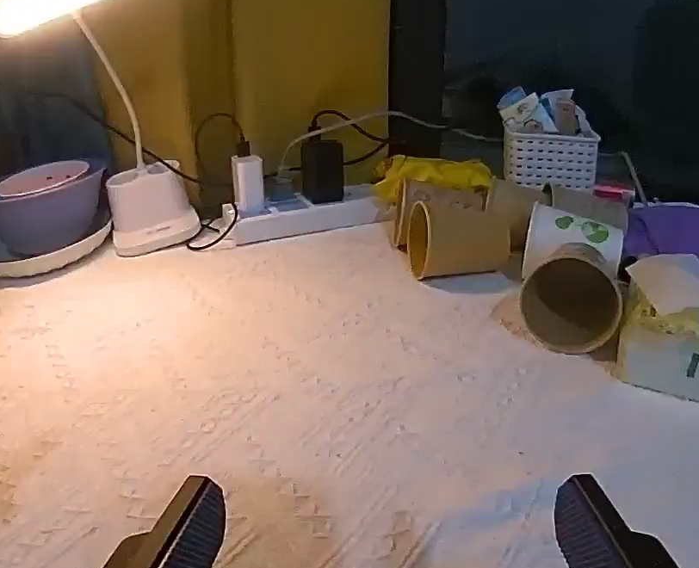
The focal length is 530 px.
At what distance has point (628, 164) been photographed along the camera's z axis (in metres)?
0.488

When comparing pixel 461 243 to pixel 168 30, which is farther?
pixel 168 30

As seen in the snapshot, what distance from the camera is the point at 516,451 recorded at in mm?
275

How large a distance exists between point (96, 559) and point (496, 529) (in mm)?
201

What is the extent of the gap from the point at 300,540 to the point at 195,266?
341 millimetres

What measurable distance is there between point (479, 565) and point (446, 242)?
0.281 meters

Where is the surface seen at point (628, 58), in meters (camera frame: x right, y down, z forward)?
(0.397, -0.343, 0.647)

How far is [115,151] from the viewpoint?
0.584 m

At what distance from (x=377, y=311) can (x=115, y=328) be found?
21.9cm

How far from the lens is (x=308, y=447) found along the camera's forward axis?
290 mm

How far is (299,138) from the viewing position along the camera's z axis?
22.18 inches

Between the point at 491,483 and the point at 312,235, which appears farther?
the point at 312,235

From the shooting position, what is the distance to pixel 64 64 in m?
0.528

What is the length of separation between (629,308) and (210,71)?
1.619 ft

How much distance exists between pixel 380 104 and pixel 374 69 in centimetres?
4.5

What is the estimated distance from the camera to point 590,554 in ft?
0.281

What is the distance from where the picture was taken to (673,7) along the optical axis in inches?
24.15

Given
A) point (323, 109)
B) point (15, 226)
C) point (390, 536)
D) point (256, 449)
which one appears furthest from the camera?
point (323, 109)

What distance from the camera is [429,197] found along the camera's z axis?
49.7 cm

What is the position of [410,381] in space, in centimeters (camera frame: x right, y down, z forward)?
(3.9, 6.4, 34.0)

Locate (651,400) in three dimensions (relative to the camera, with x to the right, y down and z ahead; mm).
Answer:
(196, 73, 299)

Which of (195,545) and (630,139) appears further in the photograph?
(630,139)

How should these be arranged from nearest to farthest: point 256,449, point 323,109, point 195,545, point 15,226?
point 195,545 < point 256,449 < point 15,226 < point 323,109
